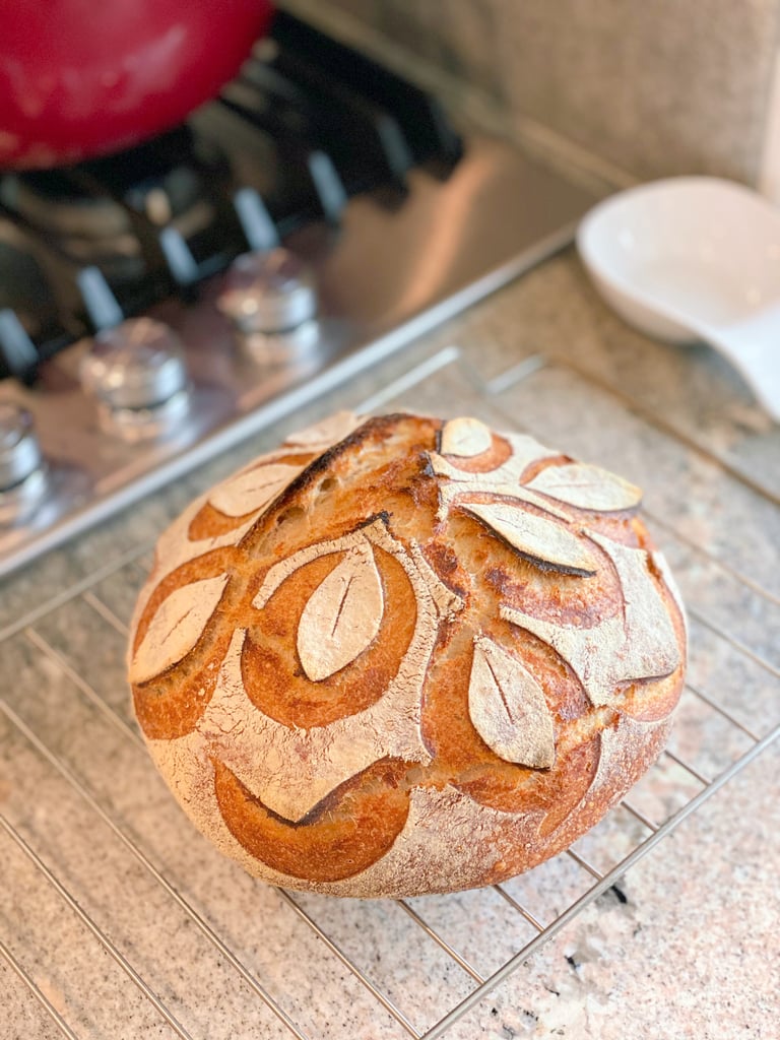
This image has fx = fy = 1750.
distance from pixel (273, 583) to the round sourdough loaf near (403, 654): 65 mm
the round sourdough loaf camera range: 697 mm
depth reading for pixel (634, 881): 764 mm
